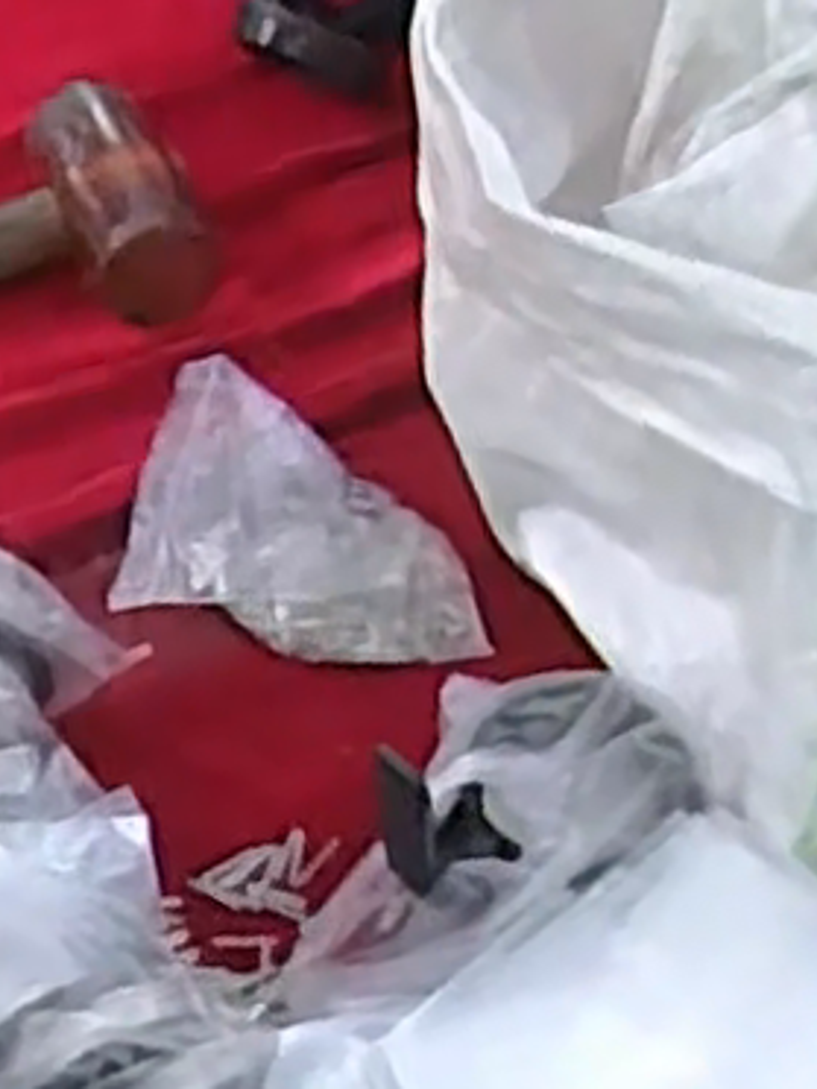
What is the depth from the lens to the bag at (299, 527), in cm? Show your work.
Edge pixels: (122, 555), (492, 649)
Real size across the view ≈ 13.7 cm
Size in pixels = √((492 - 122)² + (649 - 555)²) = 382 px
Focal length ≈ 2000 px
Distance = focal length · real size / size in pixels = 2000 · 13.7 / 382 = 71.7 cm
